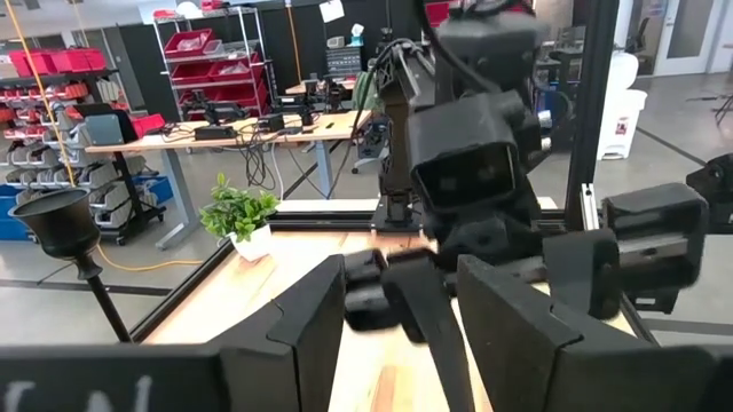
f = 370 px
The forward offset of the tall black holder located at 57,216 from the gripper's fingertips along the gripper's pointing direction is 7.0 centimeters.
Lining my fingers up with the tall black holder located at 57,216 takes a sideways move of 16.3 centimeters to the left.
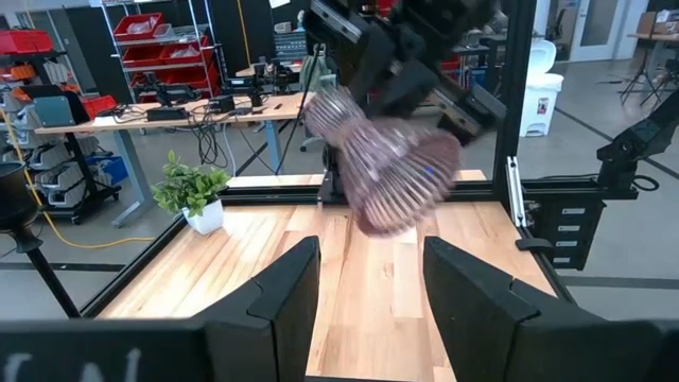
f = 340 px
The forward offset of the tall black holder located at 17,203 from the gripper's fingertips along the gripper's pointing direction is 6.4 centimeters.
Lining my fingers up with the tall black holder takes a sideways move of 17.5 centimeters to the left.
